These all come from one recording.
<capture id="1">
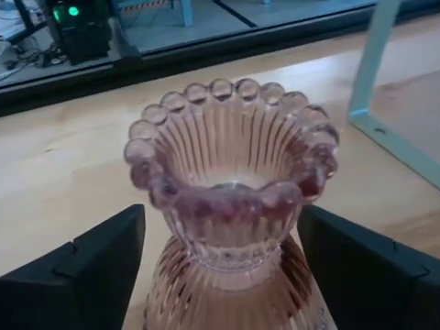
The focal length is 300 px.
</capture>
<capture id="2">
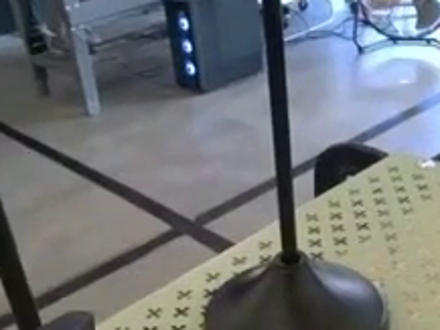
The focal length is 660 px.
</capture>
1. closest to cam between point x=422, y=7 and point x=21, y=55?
Point x=422, y=7
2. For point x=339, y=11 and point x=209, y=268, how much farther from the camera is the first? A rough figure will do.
4351 millimetres
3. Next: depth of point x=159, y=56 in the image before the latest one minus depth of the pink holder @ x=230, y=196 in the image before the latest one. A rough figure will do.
182 millimetres
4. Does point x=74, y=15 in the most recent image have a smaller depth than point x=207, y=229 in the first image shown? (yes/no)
No
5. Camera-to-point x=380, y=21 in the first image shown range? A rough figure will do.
186 millimetres
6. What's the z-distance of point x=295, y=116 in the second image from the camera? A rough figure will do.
3199 millimetres
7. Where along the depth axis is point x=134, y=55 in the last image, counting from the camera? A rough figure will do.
4361 millimetres
